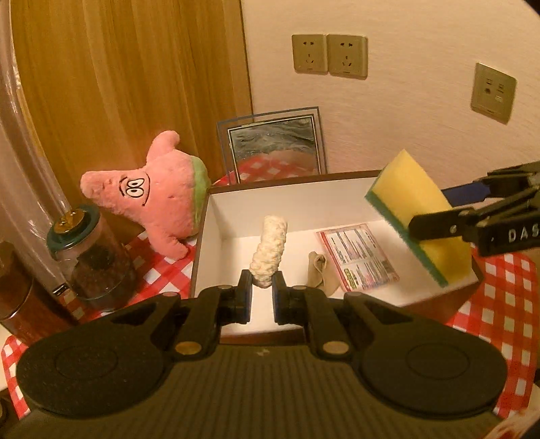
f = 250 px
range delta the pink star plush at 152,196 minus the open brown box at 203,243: 0.063 meters
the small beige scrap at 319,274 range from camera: 0.367 meters
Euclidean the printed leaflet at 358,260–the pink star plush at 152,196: 0.352 meters
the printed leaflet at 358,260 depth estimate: 0.390 meters
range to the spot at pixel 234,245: 0.449 meters
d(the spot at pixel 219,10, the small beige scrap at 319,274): 0.577 meters
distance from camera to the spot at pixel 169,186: 0.390 meters
